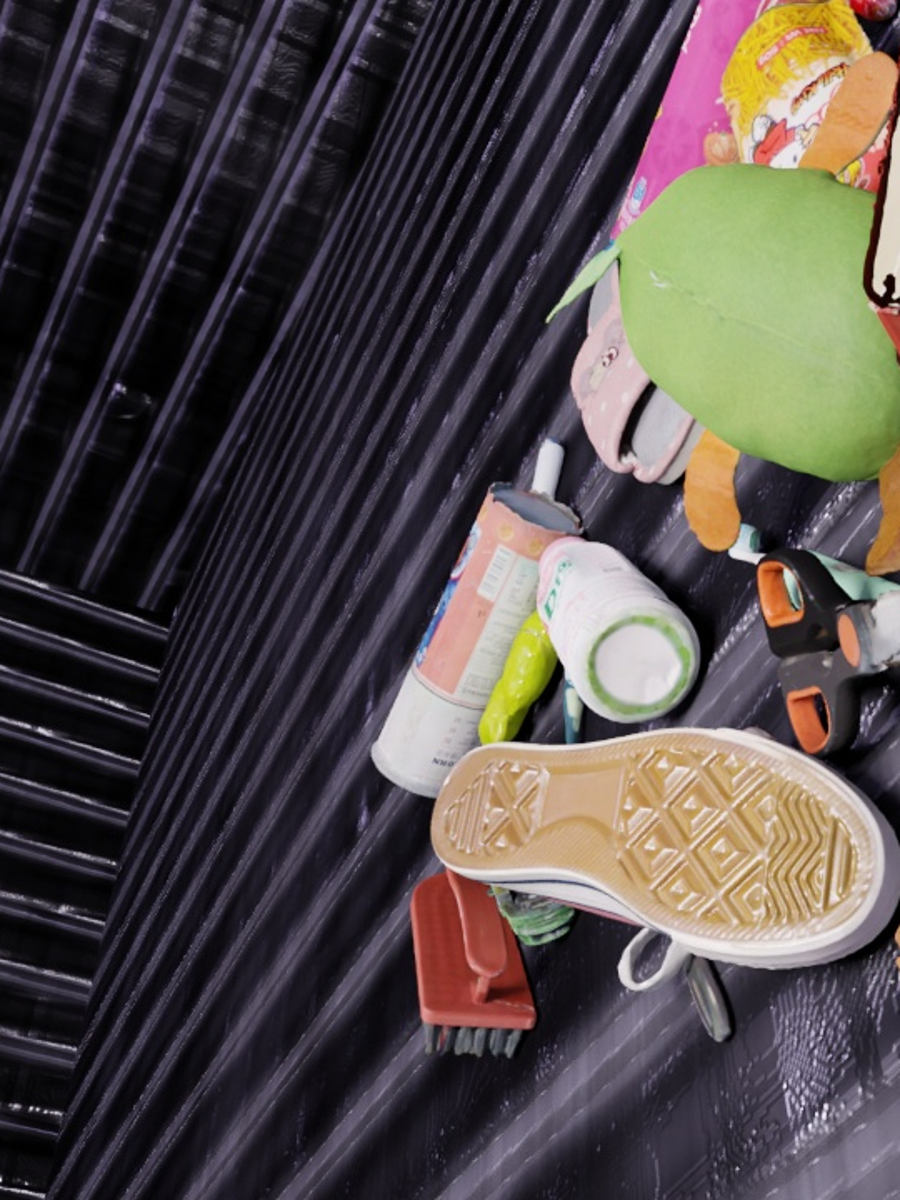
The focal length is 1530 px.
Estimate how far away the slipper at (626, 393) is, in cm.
96.2
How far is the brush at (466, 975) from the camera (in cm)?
89.3
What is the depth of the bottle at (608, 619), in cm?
85.5
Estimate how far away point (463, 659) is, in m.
1.01
